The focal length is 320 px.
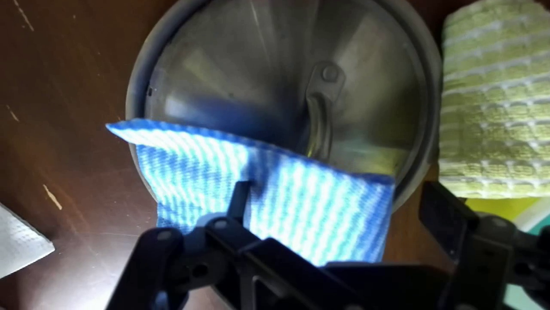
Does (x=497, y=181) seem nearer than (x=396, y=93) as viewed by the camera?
Yes

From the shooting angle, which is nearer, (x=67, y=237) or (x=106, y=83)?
(x=106, y=83)

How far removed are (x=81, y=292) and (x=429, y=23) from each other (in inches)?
12.20

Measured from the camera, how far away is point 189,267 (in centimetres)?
11.1

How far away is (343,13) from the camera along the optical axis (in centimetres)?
16.7

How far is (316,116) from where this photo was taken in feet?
0.528

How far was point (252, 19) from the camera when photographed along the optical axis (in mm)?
164

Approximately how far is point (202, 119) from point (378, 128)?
110 millimetres

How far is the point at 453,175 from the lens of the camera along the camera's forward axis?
0.168m

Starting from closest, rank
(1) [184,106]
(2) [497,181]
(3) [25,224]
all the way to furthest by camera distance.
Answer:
(2) [497,181], (1) [184,106], (3) [25,224]

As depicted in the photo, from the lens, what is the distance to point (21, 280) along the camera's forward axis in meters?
0.237

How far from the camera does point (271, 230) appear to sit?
0.173 metres

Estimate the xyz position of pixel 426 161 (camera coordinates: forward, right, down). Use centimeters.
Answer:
(21.2, 10.1, 0.3)

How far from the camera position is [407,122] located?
201 millimetres

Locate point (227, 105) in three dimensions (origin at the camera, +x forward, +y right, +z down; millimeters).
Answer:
(183, -29, -30)

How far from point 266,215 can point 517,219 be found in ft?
0.473

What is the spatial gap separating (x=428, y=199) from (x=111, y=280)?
0.775 feet

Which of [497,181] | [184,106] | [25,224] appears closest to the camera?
[497,181]

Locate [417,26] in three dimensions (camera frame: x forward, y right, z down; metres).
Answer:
(0.171, 0.076, -0.071)

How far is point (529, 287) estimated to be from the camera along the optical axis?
0.115 m

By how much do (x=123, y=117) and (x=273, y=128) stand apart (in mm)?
89

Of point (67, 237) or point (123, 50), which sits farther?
point (67, 237)

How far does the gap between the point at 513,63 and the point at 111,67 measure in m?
0.204
